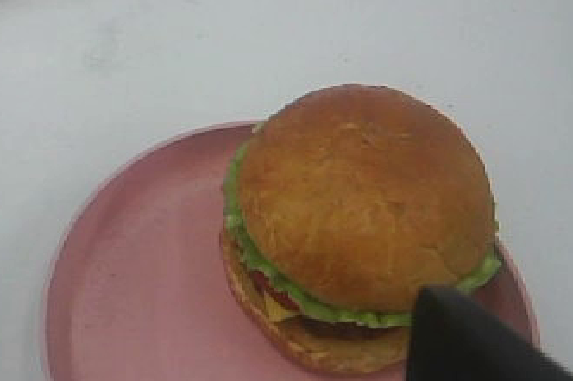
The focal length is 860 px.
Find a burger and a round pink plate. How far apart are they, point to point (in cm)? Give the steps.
Burger: at (361, 224), depth ≈ 32.2 cm
Round pink plate: at (151, 373), depth ≈ 37.6 cm
Gap across the image ≈ 10.7 cm
Depth gap = 37.6 − 32.2 = 5.4 cm
Distance = √(gap across the image² + depth gap²) = √(10.7² + 5.4²) = 12.0 cm
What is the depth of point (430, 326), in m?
0.116
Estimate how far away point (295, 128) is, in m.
0.351
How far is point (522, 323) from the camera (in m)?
0.369
